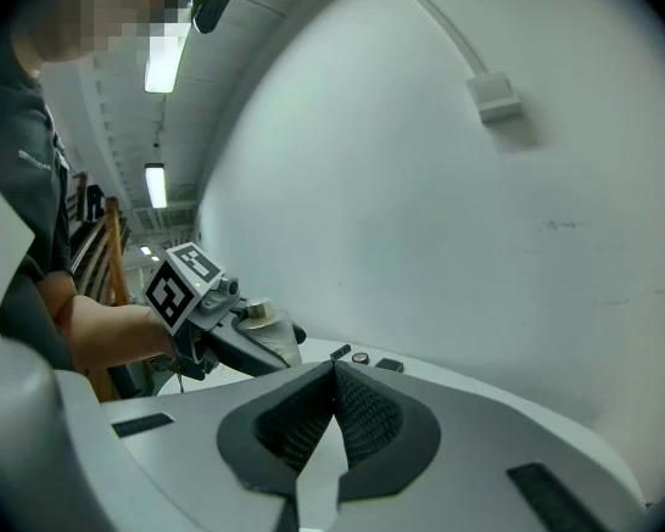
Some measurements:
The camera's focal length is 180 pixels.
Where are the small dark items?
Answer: They are on the white table, next to the wall.
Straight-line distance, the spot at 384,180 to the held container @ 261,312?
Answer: It's about 42.7 centimetres.
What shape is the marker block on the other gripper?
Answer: It is cube-shaped, with flat square faces.
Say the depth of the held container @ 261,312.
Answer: I'd estimate 21.0 centimetres.
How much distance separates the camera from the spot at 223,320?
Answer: Estimated at 18.9 centimetres.
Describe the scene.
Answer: A person in a dark top works at a white table beside a plain pale wall, using a gripper with black-and-white square markers to hold a clear container. A few small dark items lie on the table, and the camera's own gripper jaws fill the foreground. Long ceiling lights and wooden furniture are visible behind the person.
